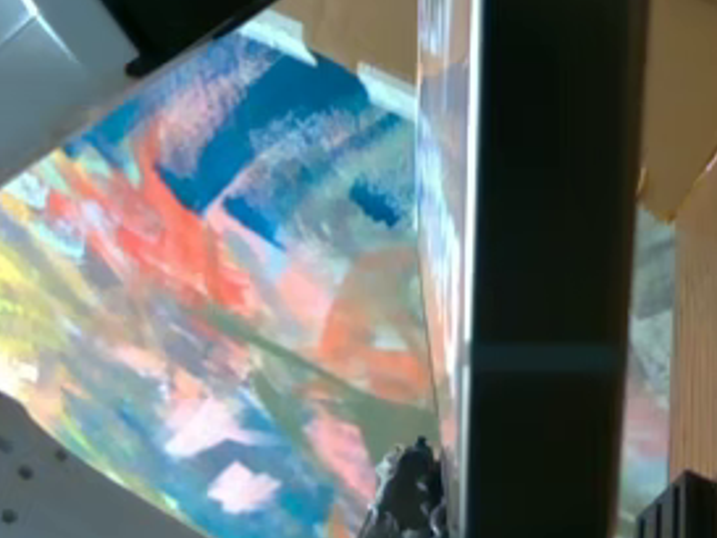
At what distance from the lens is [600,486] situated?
6.0 cm

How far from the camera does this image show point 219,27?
0.214m

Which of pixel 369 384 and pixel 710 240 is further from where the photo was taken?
pixel 369 384

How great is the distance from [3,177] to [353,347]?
2.659ft

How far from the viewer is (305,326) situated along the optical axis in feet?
3.474

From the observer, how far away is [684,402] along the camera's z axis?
578mm

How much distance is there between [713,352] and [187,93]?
60.1 centimetres

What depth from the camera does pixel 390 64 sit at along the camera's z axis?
80.1cm

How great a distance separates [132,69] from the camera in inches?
8.76

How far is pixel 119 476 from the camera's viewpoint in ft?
4.583

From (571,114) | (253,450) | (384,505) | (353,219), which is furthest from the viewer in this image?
(253,450)

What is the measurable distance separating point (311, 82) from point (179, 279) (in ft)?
1.134

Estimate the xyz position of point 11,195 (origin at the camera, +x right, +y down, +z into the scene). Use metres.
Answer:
(-0.423, -0.093, 1.094)

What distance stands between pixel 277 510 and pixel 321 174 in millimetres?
610

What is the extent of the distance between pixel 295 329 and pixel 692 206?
51.3 centimetres

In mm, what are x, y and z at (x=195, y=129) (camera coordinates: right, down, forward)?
(-174, -153, 942)

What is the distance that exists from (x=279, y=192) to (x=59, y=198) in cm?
29.8

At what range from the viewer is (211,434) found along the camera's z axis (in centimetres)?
125.7

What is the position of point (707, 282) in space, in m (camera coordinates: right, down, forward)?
(0.268, 0.010, 0.633)

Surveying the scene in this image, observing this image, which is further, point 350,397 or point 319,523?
point 319,523

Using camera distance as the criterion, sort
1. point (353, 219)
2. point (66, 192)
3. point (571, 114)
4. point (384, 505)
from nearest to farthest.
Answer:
1. point (571, 114)
2. point (384, 505)
3. point (353, 219)
4. point (66, 192)

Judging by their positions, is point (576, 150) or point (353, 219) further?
point (353, 219)

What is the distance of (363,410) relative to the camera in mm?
1116
